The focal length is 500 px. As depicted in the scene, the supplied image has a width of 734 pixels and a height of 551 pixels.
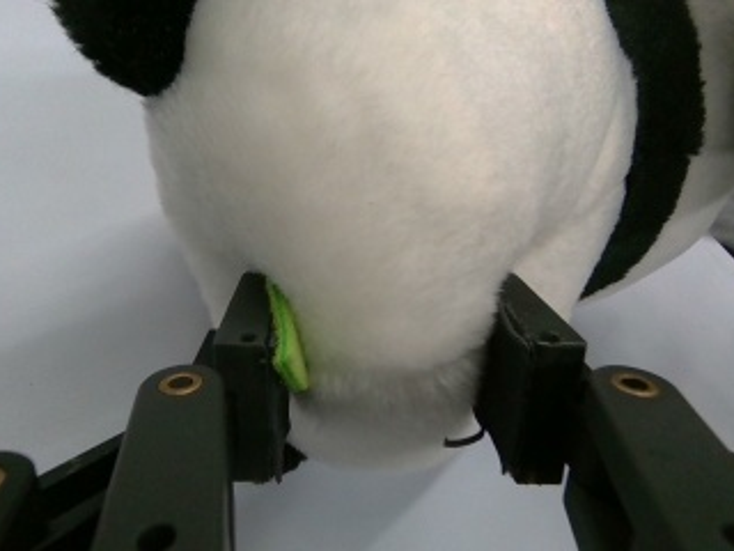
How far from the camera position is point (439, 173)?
3.49 inches

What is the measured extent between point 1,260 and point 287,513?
108 millimetres

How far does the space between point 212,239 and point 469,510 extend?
0.138m

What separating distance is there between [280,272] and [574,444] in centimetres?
5.3

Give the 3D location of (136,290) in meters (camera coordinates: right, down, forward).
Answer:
(-0.072, 0.005, 0.150)

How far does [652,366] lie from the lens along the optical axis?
296 millimetres

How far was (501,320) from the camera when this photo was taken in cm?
8.4

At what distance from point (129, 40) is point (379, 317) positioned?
0.217 ft

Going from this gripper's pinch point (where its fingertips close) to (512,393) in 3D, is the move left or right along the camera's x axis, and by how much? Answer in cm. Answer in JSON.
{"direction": "right", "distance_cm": 2.1}

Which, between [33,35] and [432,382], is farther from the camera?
[33,35]

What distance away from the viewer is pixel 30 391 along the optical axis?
12.1 cm

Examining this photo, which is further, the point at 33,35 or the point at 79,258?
the point at 33,35

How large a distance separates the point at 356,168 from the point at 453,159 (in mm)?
18

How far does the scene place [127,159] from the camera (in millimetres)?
172

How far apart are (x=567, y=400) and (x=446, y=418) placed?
0.024 m

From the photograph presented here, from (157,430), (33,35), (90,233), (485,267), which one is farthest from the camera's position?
(33,35)

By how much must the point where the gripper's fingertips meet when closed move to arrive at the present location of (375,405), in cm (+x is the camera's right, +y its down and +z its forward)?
(0.0, 1.6, -2.4)

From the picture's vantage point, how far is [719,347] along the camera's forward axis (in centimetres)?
35.9

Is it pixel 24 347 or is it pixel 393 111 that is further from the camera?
pixel 24 347

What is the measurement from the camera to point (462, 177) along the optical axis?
91mm

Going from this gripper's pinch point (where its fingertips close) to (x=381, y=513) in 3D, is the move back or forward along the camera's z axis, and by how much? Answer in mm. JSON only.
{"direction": "forward", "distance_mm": 44}

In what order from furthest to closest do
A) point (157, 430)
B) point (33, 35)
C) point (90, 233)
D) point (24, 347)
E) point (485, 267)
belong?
point (33, 35) → point (90, 233) → point (24, 347) → point (485, 267) → point (157, 430)

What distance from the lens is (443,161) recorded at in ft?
0.293

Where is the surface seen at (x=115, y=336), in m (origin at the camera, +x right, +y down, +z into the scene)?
(-0.073, 0.018, 0.140)

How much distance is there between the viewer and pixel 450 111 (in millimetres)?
90

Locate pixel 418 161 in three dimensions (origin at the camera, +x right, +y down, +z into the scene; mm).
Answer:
(9, -20, 88)

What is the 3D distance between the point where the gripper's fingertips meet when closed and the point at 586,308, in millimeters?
214
